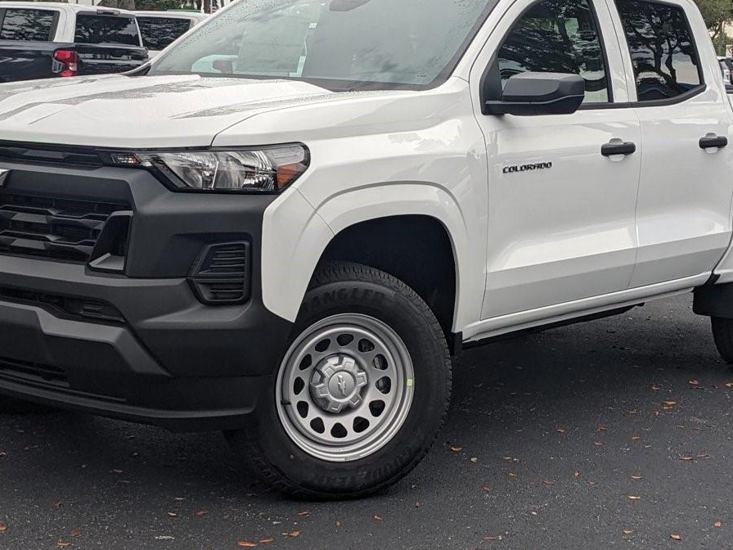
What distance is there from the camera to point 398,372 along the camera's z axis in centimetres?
499

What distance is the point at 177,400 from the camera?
4496 mm

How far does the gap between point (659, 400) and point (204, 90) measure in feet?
9.49

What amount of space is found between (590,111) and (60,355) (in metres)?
2.66

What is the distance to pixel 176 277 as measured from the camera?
4400 mm

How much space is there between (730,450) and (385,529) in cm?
186

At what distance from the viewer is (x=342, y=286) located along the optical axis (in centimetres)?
476

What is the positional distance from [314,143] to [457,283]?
3.03 ft

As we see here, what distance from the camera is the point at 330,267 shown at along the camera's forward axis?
4.84m

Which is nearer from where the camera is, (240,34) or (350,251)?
(350,251)

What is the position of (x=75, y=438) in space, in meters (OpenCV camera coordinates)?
(-1.19, 0.67, 5.63)

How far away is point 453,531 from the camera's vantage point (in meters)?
4.71

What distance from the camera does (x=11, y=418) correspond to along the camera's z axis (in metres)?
5.87

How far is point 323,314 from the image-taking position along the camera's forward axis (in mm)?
4748

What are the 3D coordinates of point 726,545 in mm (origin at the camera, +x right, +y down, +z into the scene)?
(1219, 913, 4667)

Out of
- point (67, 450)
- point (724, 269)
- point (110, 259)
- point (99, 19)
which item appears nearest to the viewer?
point (110, 259)

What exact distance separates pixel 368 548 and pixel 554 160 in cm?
194

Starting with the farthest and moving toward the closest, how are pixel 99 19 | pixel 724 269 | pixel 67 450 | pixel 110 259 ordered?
pixel 99 19 → pixel 724 269 → pixel 67 450 → pixel 110 259

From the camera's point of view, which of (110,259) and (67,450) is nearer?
(110,259)

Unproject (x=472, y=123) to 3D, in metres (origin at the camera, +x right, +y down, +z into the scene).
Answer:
(0.41, -0.59, 5.29)

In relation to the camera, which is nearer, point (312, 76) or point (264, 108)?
point (264, 108)

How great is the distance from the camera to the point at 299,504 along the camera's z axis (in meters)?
4.92

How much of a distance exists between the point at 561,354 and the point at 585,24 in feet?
7.10
